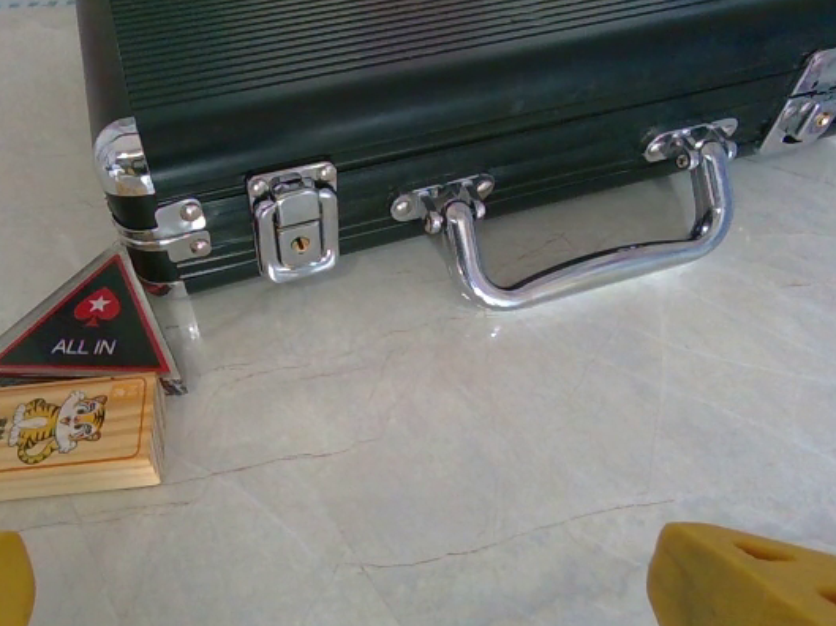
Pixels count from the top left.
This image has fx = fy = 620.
Query: Which way, left or right, should a helper shove the small wooden block near (45, 441), as seen by the camera, so the gap between it and the gripper shrinks?
Result: right
Query: If this image were split down the middle into two tiles, which tile would lack the small wooden block near (45, 441), left or right?
Result: right
